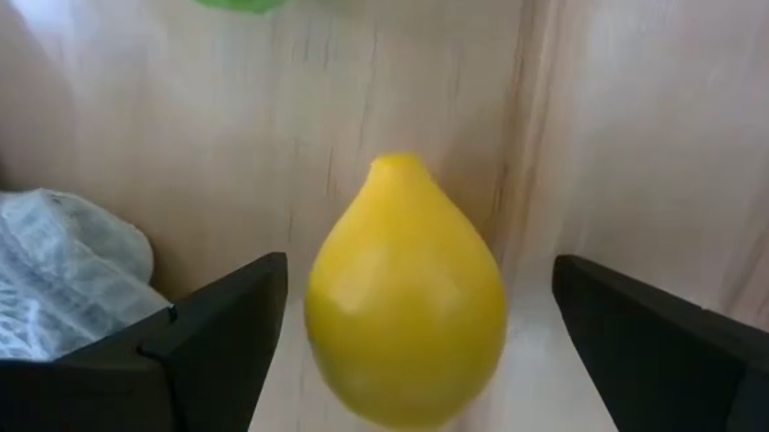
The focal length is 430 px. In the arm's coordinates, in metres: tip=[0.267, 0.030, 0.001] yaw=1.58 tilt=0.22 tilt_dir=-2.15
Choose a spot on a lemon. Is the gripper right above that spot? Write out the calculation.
Lemon: pixel (405, 306)
Spot straight below the gripper: (424, 271)
Offset right in the picture: about -0.002 m
Offset up in the picture: about 0.002 m
Picture right, in the arm's axes = (cos(yaw), sin(yaw)) = (cos(1.58), sin(1.58)) = (-0.009, 1.000)
Picture up, in the arm's axes = (-sin(yaw), cos(yaw)) = (-1.000, -0.009)
Move = offset right * picture right + offset up * picture up = -0.002 * (-0.009, 1.000) + 0.002 * (-1.000, -0.009) = (-0.002, -0.002) m
New position = tip + move = (0.267, 0.030) + (-0.002, -0.002) = (0.265, 0.028) m
Length of the move = sqrt((-0.002)^2 + (-0.002)^2) = 0.003 m
Lined up (within 0.02 m)? 0.003 < 0.02, so yes
